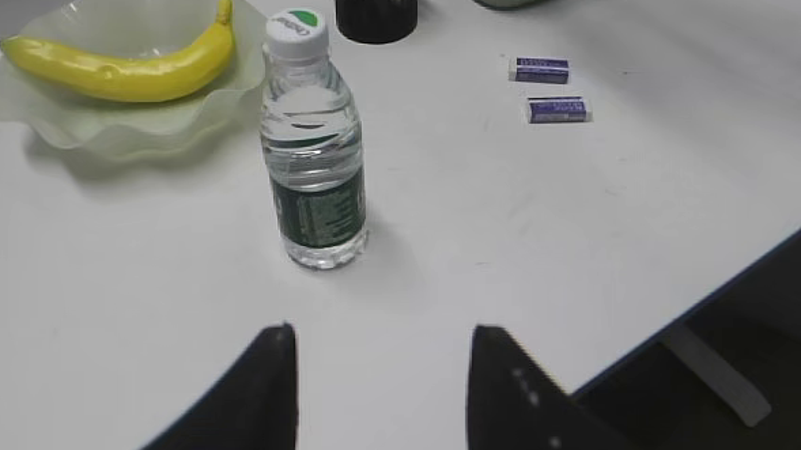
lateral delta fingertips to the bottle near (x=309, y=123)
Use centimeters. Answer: left: 3.5 centimeters
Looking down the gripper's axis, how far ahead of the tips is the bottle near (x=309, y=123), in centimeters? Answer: 24.3 centimeters
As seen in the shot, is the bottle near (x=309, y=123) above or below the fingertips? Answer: above
